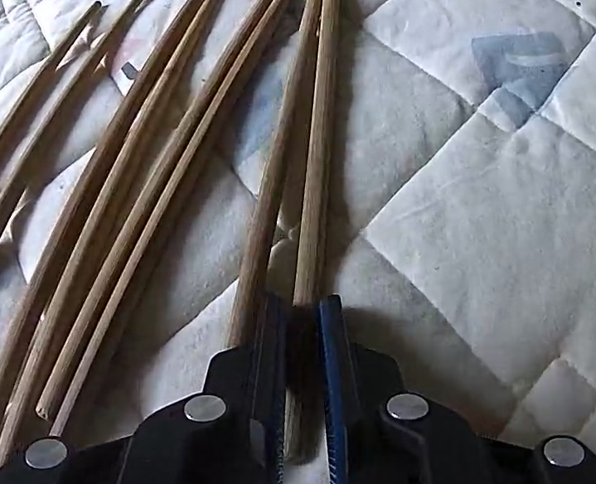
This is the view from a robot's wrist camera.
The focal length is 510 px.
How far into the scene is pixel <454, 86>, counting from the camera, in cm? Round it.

Approx. 17 centimeters.

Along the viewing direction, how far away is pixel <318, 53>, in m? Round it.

Approx. 0.18 meters.

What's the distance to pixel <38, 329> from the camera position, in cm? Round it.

Approx. 14 centimeters.

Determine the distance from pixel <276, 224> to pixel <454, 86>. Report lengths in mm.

Approx. 80 millimeters.

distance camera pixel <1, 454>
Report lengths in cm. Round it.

Approx. 12 centimeters.

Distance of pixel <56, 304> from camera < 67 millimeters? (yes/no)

No.

